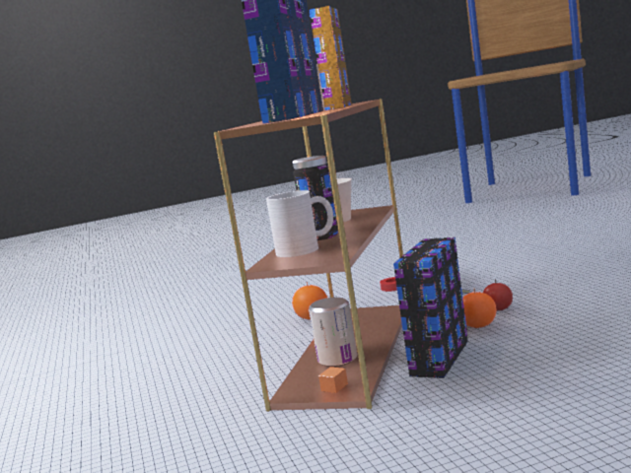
<question>Let me know the depth of the block at pixel x=333, y=379. I need it in m. Use a full sentence.</question>
<answer>The block at pixel x=333, y=379 has a depth from the camera of 1.141 m.</answer>
<question>Camera-wise, point x=490, y=320 or point x=332, y=259, which is closer? Use a full sentence.</question>
<answer>Of point x=332, y=259 and point x=490, y=320, the one nearer the lens is point x=332, y=259.</answer>
<question>does the camera sit more than 0.95 m from the jar at pixel x=317, y=185
Yes or no?</question>
<answer>yes</answer>
